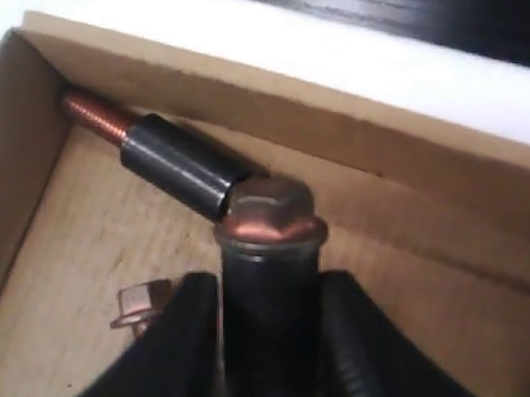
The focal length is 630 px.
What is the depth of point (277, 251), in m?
0.104
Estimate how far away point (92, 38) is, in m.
0.166
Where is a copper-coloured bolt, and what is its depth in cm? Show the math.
Pixel: (143, 302)
Opposite edges: (123, 327), (154, 280)
Apparent size = sqrt((154 - 123)^2 + (327 - 280)^2) = 56 px
True size: about 1.5 cm
Distance = focal length * true size / apparent size = 630 * 1.5 / 56 = 16.9 cm
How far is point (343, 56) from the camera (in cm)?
19.4
